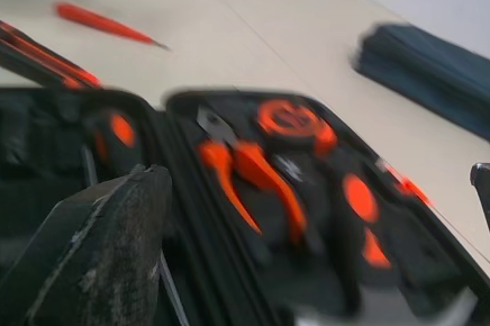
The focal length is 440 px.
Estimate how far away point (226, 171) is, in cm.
27.9
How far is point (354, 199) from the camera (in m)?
0.28
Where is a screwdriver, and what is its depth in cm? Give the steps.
Location: (70, 12)
Opposite edges: (55, 7), (158, 41)
Size in pixels = √((158 − 55)² + (41 − 7)²) = 108 px
Physical size ≈ 10.7 cm
Depth = focal length × physical size ÷ size in pixels = 440 × 10.7 ÷ 108 = 43.6 cm
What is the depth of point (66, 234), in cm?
6.3
